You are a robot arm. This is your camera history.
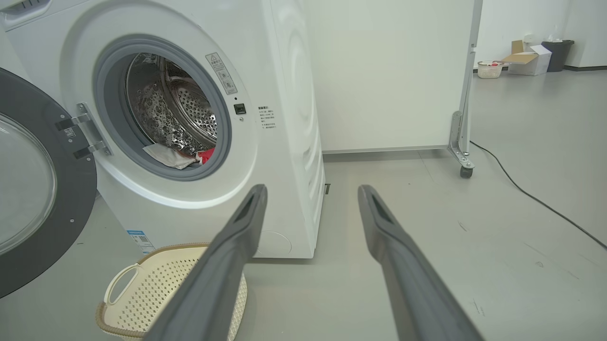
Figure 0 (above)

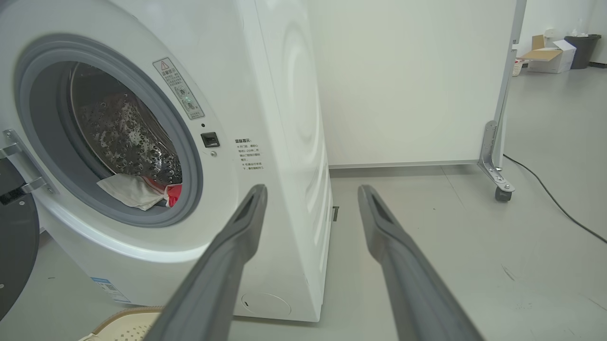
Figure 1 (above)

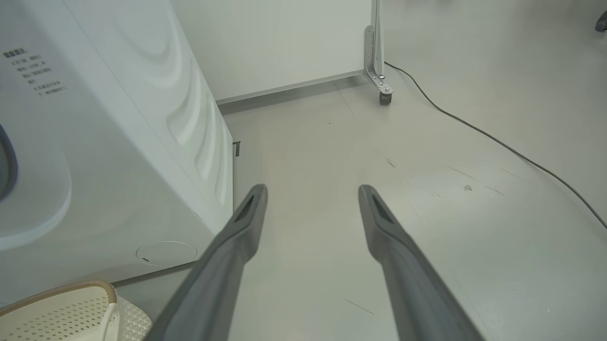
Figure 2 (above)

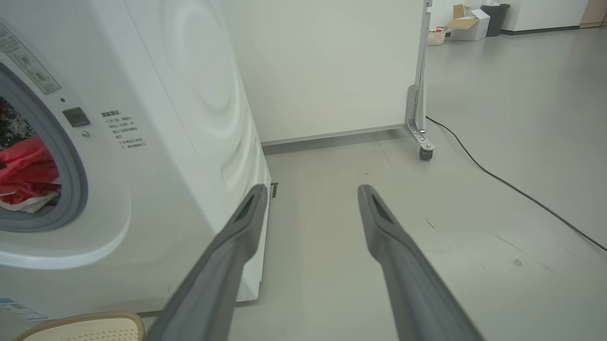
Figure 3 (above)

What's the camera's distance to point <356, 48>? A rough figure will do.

72 cm

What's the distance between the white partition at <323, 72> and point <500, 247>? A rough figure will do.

69 cm

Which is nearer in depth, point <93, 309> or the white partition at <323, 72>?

Point <93, 309>

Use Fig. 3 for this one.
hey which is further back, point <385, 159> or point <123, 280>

Point <385, 159>

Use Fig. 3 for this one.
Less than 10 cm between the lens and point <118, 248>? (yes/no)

No

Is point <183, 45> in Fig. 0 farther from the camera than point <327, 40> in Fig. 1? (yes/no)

No

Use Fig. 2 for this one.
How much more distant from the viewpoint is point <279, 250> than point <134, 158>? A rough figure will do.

23 cm

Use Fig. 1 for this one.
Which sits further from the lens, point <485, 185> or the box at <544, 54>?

The box at <544, 54>

